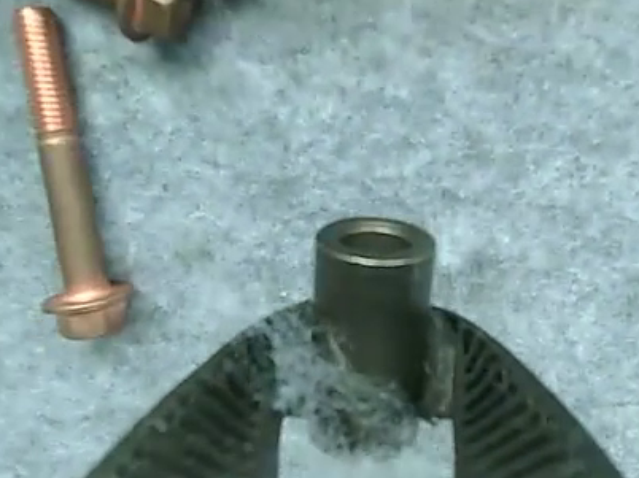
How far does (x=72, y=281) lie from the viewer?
0.17 metres

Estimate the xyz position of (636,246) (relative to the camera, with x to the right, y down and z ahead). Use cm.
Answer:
(7.4, 0.2, 16.2)

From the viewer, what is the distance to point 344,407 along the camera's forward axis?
106 millimetres

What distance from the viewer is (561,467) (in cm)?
8.7

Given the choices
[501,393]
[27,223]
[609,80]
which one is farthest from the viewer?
[27,223]

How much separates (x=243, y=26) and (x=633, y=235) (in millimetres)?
102

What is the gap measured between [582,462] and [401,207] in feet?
0.29

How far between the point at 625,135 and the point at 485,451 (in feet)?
0.31

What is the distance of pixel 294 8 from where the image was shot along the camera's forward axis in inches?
6.24

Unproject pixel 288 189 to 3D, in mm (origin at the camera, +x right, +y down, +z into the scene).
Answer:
(-7, -12, 170)

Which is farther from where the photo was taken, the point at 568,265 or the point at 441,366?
the point at 568,265

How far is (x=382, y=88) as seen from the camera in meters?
0.16

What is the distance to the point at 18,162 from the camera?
17.9 centimetres

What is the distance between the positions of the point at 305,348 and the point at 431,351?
0.02 meters

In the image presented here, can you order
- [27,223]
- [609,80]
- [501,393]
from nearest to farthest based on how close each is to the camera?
1. [501,393]
2. [609,80]
3. [27,223]

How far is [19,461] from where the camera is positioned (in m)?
0.20

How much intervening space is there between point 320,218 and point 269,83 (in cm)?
3.4

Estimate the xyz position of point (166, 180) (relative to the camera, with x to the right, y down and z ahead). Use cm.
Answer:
(-3.6, -1.4, 17.5)

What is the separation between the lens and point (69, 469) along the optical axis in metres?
0.20

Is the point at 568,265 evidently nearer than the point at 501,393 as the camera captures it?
No

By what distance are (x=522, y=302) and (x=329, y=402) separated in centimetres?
7.9

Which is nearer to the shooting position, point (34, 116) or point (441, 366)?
point (441, 366)

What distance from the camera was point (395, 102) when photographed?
0.16 meters
